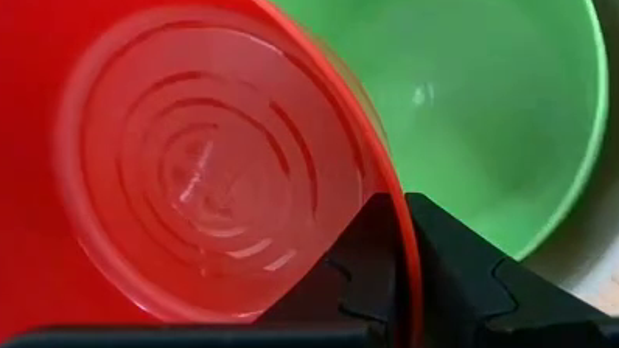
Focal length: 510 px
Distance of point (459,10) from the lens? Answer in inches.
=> Roughly 6.8 inches from the viewpoint.
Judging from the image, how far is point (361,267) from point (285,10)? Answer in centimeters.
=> I get 12.7 centimeters.
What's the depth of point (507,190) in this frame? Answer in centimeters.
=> The depth is 16.3 centimeters.
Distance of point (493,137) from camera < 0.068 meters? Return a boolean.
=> false
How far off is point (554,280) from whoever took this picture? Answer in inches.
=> 4.4 inches.
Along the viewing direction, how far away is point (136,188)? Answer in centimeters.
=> The camera is 14.7 centimeters from point (136,188).
